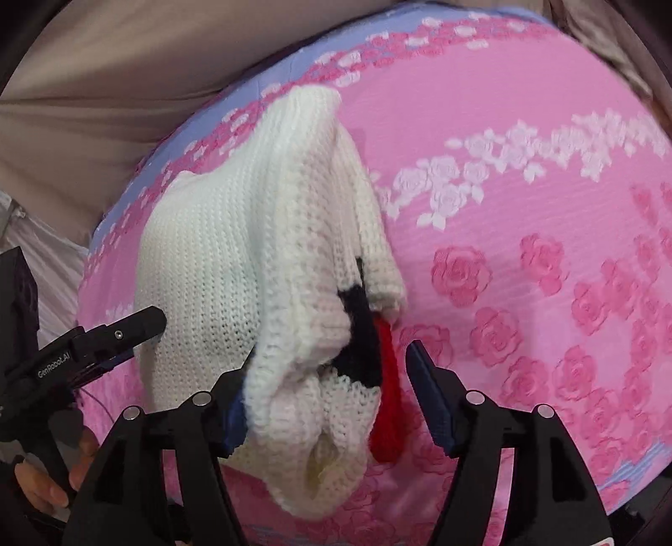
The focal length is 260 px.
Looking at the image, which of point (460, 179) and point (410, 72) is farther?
point (410, 72)

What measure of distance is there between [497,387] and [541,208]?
0.396ft

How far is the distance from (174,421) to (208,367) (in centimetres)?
8.6

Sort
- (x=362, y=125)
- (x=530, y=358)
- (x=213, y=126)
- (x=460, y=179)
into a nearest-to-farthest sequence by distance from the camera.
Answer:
(x=530, y=358)
(x=460, y=179)
(x=362, y=125)
(x=213, y=126)

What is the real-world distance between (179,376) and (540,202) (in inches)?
10.97

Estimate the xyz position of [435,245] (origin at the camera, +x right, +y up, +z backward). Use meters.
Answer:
(0.065, 0.022, -0.157)

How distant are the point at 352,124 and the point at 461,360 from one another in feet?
0.745

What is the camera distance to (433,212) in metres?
0.164

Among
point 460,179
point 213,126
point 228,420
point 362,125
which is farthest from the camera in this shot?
point 213,126

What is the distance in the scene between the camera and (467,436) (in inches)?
2.37

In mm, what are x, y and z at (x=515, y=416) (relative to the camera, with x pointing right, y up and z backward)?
(62, -47, -64)

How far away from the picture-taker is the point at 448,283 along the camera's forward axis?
0.483 feet

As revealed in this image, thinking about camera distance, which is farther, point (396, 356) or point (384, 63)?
point (384, 63)

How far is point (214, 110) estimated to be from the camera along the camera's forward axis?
1.401 feet

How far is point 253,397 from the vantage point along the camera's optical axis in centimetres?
8.6

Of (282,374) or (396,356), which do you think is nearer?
(282,374)

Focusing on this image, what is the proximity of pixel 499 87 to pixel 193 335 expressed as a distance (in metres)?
0.345

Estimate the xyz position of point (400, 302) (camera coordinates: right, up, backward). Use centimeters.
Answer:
(3.6, -1.2, -13.7)

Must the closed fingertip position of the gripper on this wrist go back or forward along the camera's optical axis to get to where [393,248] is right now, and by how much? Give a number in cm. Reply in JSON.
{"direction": "forward", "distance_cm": 3.9}

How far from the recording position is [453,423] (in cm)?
6.6

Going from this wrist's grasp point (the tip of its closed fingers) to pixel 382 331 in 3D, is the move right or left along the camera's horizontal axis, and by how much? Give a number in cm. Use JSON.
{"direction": "right", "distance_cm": 2.6}

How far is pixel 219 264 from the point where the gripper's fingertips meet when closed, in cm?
8.4

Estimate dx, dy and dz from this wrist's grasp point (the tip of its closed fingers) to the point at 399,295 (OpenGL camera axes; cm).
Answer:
(3.3, 2.8, -0.6)

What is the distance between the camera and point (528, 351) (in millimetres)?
113

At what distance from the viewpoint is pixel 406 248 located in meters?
0.165

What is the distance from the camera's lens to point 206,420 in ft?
0.221

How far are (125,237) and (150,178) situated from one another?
154 millimetres
